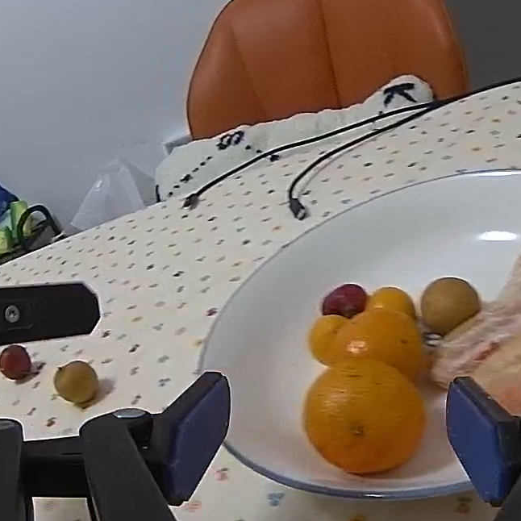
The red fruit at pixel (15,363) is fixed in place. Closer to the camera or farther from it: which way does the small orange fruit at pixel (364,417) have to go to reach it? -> Farther.
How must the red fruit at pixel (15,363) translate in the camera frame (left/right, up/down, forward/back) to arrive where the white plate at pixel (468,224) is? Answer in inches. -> 11.7 inches right, 3.8 inches up, 2.4 inches back.
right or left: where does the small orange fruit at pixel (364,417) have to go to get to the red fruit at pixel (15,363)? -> Left.
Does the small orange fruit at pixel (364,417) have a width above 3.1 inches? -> No.
